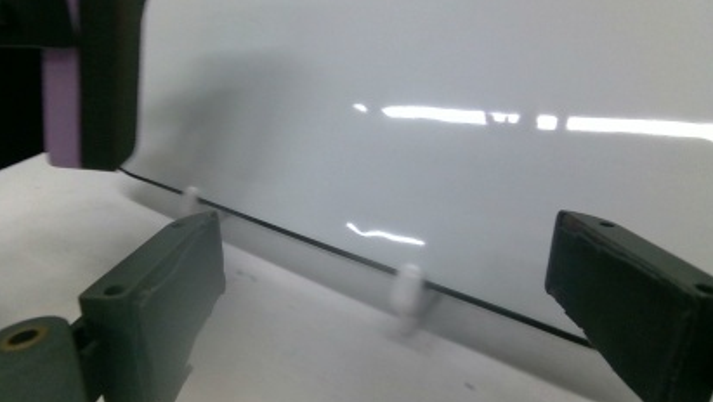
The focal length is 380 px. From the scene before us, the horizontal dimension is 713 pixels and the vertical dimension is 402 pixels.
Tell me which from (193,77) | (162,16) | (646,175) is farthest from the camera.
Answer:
(162,16)

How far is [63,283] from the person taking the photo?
0.798 feet

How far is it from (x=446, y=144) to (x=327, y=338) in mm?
109

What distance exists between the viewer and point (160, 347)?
0.065 m

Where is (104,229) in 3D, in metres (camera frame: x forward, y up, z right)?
(0.288, -0.022, -0.196)

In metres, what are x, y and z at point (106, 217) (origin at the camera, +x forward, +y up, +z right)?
(0.302, -0.014, -0.204)

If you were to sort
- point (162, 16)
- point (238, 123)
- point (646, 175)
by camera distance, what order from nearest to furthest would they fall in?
point (646, 175)
point (238, 123)
point (162, 16)

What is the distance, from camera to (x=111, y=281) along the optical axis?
0.062 m

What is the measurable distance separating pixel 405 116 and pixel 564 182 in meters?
0.074

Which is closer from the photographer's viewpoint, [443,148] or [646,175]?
[646,175]

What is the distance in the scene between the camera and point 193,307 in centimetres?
7.8

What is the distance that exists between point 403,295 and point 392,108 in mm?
89

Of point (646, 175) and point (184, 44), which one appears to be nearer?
point (646, 175)

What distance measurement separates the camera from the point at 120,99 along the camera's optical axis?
0.173 metres

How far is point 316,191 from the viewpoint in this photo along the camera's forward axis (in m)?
0.202

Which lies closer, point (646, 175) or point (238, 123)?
point (646, 175)

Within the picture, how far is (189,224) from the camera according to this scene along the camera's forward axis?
85 mm

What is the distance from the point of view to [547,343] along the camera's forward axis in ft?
0.549

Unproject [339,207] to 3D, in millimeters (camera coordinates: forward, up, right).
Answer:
(194, -3, -9)

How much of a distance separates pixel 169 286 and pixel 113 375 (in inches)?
0.63

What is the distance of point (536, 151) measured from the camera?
0.151 meters

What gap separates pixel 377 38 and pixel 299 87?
0.170 ft

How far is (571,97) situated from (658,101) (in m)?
0.027
